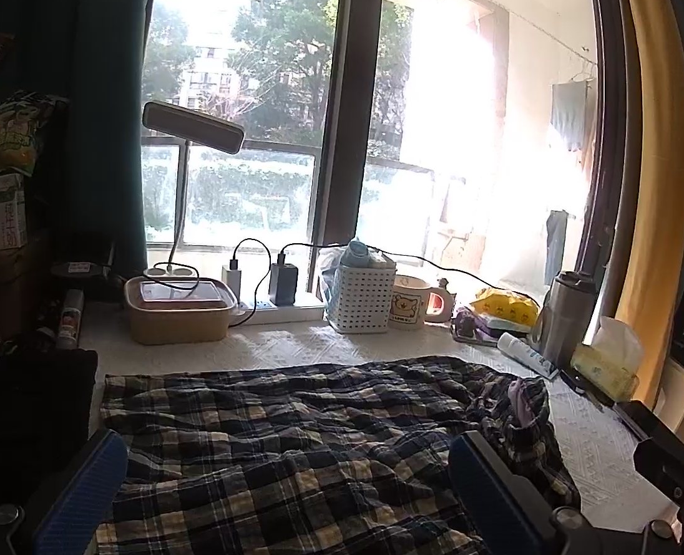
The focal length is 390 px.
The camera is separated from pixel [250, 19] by 68.6 centimetres.
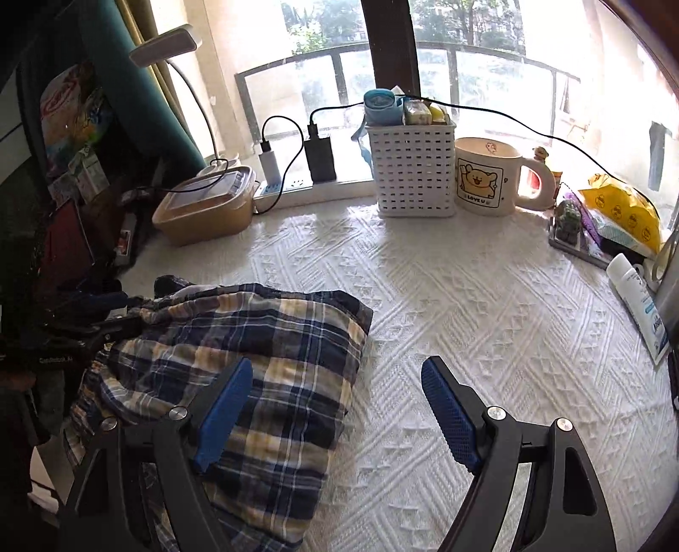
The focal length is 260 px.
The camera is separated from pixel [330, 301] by 18.4 centimetres.
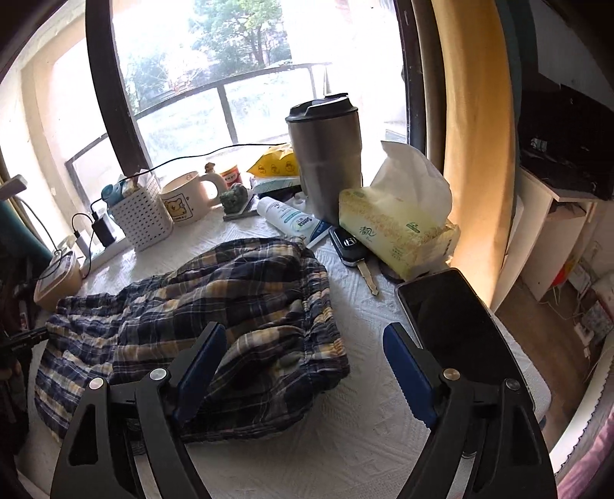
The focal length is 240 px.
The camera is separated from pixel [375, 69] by 132.0 centimetres.
